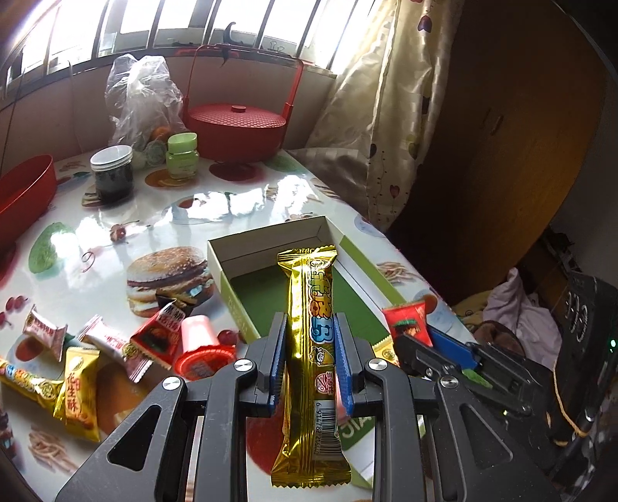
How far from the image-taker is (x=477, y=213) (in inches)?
28.49

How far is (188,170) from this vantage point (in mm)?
324

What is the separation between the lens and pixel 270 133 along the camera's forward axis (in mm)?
405

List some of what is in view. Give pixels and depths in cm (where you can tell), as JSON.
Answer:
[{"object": "clear plastic bag", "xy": [141, 97]}, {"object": "red packet", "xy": [157, 338], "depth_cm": 15.0}, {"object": "patterned cream curtain", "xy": [390, 128], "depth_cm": 58.6}, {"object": "pink jelly cup", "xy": [201, 348], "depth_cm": 13.3}, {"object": "red bowl", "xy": [23, 197]}, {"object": "white lid", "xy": [112, 156]}]

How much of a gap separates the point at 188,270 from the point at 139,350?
0.101 meters

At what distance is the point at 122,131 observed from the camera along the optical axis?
0.852ft

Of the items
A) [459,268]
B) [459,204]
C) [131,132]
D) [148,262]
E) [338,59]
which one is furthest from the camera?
[459,268]

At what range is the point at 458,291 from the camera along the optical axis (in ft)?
2.854

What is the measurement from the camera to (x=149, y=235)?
232mm

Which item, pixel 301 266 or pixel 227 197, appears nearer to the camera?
pixel 301 266

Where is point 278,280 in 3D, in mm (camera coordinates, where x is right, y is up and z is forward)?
(-29, -21, 241)

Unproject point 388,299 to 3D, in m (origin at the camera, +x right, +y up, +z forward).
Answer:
(0.087, -0.043, 0.241)

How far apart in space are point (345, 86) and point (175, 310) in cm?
76.5

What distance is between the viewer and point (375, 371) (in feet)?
0.242

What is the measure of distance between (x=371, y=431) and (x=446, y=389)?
14.1 cm

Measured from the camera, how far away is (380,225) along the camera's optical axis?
0.683 m

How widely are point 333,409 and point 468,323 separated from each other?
883mm

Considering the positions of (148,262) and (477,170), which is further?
(477,170)
